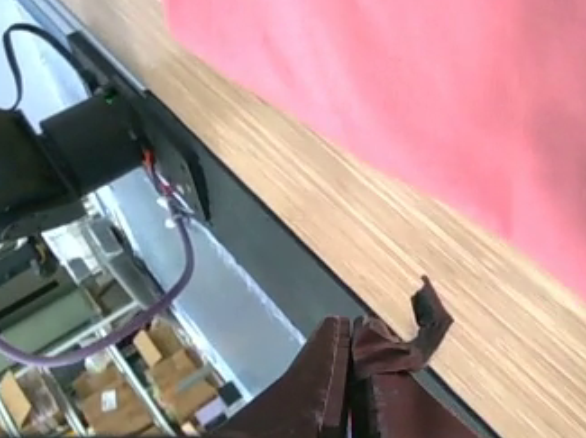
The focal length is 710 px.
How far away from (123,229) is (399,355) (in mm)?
988

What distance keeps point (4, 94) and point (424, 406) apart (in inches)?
32.85

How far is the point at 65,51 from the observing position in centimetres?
61.8

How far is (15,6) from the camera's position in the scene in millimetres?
785

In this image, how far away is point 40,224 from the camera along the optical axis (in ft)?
1.72

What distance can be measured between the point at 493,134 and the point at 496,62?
0.02 meters

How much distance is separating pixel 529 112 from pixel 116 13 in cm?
38.5

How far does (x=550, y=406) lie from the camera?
251mm

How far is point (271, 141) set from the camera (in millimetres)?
355

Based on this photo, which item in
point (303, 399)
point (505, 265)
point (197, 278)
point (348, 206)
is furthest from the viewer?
point (197, 278)

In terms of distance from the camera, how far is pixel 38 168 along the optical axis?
1.665 feet

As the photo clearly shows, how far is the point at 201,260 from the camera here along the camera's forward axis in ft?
2.22

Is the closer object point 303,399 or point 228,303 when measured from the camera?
point 303,399

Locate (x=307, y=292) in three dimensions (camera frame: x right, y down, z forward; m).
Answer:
(0.010, 0.046, 0.434)

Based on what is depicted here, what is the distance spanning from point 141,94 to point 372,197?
0.927ft

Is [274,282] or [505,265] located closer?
[505,265]

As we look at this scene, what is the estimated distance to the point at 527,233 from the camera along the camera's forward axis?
16.6 centimetres

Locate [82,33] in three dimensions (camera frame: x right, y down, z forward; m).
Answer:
(-0.169, -0.149, 0.593)

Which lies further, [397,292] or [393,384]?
[397,292]

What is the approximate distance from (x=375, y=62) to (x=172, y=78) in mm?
287

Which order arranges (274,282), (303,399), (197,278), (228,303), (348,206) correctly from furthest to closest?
(197,278) > (228,303) > (274,282) > (348,206) > (303,399)

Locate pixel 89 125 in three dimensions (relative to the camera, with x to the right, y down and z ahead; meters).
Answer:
(-0.146, -0.067, 0.528)

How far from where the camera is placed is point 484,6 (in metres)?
0.14
